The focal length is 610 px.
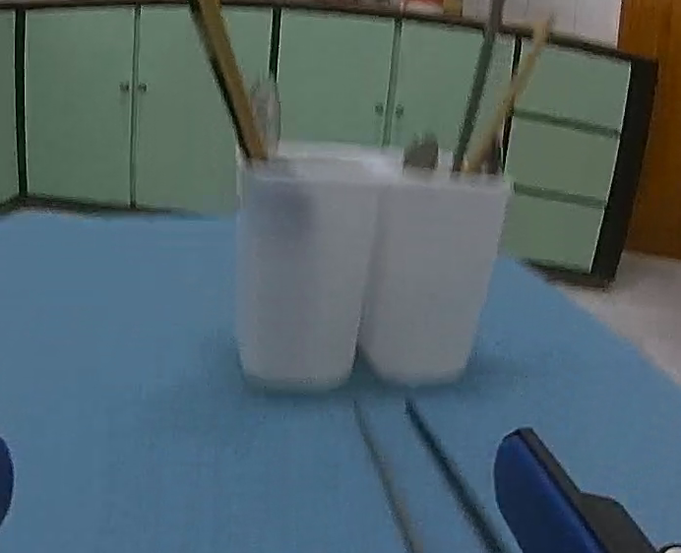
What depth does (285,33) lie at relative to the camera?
1.745m

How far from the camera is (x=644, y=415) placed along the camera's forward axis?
0.348m

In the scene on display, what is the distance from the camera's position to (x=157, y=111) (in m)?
1.884

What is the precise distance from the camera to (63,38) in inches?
71.32

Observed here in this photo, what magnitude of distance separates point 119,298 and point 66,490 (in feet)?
0.637

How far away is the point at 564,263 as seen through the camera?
1.915 meters

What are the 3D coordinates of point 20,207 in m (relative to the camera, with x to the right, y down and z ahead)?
(-1.200, -0.266, 2.045)

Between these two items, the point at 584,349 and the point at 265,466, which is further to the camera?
the point at 584,349

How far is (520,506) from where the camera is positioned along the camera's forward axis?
0.103m

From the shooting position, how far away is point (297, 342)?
32.5 cm

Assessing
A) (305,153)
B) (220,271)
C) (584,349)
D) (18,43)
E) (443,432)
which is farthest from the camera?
(18,43)

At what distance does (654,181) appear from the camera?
2.310 m

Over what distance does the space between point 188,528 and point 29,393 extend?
130 millimetres

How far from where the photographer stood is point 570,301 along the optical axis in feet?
1.656

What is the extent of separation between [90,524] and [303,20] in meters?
1.739

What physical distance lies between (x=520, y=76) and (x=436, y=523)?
0.249 m

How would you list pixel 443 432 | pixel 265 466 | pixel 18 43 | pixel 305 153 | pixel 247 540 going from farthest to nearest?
1. pixel 18 43
2. pixel 305 153
3. pixel 443 432
4. pixel 265 466
5. pixel 247 540

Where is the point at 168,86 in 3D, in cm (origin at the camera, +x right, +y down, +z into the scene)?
(-54.7, -62.4, 184.6)

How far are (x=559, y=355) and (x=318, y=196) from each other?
0.743 ft

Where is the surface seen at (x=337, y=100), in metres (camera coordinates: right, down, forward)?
(-0.002, -0.538, 1.807)

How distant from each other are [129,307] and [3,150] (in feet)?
6.126

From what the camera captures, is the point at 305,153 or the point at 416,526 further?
the point at 305,153

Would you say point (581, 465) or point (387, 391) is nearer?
point (581, 465)
